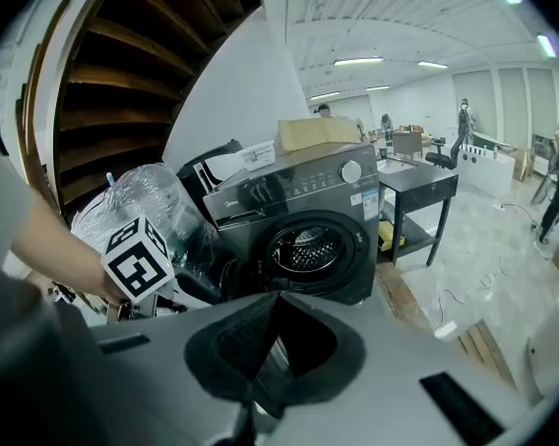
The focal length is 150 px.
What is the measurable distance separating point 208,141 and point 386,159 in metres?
1.837

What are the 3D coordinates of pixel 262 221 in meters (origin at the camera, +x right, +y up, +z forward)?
(-0.057, 0.005, 0.489)

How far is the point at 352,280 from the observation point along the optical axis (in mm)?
655

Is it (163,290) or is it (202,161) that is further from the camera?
(202,161)

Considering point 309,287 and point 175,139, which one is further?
point 175,139

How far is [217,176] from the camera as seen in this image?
110.1cm

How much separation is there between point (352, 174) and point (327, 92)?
599.0 cm

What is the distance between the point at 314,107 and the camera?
4.489 metres

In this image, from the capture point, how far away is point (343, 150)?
38.7 cm

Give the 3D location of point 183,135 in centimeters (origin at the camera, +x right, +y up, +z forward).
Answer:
(-107.2, 98.6, 134.1)

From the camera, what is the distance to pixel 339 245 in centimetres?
69.8

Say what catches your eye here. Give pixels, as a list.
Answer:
- black table (418, 193)
- dark grey washing machine (303, 230)

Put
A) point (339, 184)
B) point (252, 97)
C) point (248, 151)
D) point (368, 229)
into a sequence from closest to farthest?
point (339, 184) → point (368, 229) → point (248, 151) → point (252, 97)

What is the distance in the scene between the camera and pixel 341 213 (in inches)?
18.39

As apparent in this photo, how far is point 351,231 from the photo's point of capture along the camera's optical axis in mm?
514

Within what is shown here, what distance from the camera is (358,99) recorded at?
425.9cm

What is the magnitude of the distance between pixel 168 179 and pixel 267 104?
1265mm

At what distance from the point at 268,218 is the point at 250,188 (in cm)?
11.4
